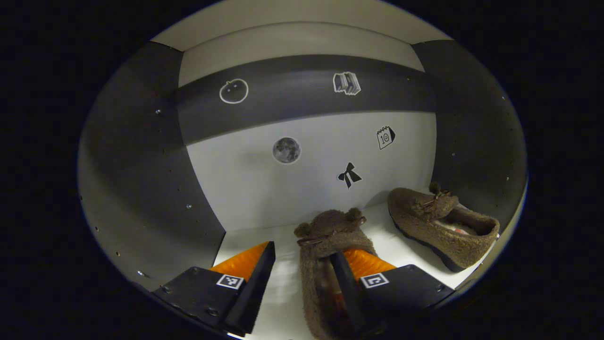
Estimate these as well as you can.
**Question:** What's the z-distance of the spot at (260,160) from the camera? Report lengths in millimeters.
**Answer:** approx. 219 millimeters

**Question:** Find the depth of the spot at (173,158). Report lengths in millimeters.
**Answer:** approx. 158 millimeters

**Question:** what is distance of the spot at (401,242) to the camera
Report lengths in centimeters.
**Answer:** approx. 18.0 centimeters

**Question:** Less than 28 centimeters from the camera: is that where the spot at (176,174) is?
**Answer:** yes

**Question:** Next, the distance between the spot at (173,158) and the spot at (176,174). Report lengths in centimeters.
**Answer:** approx. 2.5 centimeters

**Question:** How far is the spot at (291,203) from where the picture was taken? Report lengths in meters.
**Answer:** approx. 0.253 meters

